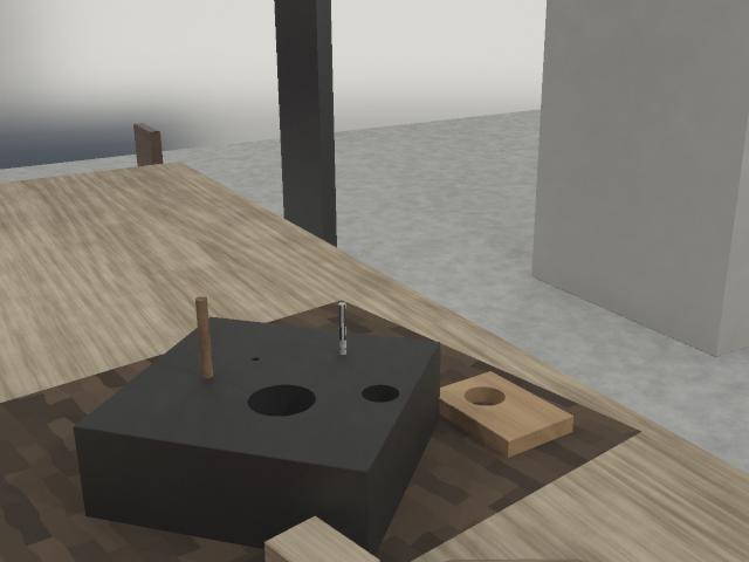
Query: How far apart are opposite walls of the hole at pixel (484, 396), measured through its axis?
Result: about 3.0 centimeters
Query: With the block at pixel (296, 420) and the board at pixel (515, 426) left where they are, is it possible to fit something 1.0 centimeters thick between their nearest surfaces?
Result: no
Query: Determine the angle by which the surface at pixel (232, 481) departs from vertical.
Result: about 0 deg
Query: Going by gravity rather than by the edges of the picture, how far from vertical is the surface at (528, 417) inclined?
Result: about 90 deg
